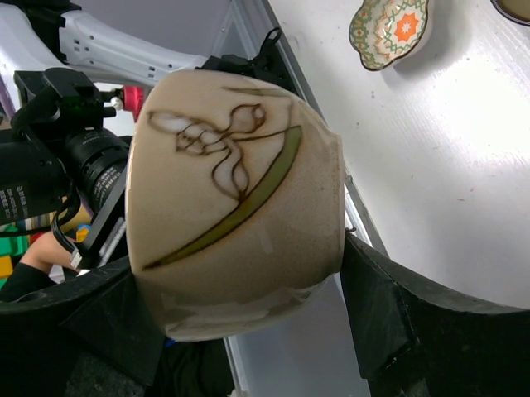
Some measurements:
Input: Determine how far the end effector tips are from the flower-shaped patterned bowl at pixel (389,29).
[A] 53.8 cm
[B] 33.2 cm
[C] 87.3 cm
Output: [B] 33.2 cm
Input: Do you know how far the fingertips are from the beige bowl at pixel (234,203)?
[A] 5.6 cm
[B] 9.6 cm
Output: [A] 5.6 cm
